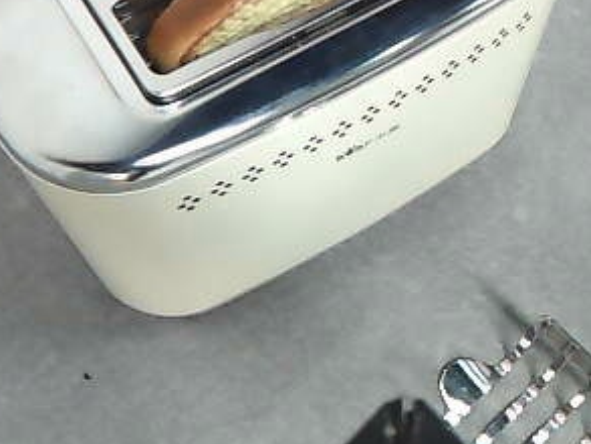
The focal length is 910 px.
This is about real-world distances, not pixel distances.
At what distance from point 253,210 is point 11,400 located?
178 mm

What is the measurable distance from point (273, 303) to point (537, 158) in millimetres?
172

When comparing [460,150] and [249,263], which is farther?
[460,150]

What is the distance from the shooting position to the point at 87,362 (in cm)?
48.0

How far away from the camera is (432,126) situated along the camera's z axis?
1.361 feet

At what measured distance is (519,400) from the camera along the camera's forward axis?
46.2 cm

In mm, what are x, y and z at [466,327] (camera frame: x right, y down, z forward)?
(91, 56, 478)

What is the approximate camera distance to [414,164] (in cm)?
44.2

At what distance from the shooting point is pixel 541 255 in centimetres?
49.2

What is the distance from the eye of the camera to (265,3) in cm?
32.9

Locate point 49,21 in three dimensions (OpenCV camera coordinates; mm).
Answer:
(-86, -70, 338)

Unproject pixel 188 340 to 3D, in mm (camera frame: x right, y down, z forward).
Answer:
(-55, 61, 482)

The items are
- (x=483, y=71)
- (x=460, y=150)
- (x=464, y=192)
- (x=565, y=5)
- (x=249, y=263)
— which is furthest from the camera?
(x=565, y=5)

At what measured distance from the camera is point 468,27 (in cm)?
35.1

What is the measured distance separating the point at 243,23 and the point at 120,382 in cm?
22.1

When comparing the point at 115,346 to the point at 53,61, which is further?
the point at 115,346

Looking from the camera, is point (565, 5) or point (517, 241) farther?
point (565, 5)

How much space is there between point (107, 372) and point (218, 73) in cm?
20.9

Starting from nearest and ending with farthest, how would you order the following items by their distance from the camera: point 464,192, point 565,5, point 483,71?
point 483,71 < point 464,192 < point 565,5

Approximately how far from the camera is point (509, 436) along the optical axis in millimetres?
456

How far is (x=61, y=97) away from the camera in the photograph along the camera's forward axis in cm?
32.7

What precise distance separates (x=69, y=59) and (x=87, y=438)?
8.34 inches

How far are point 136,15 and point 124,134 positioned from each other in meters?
0.052
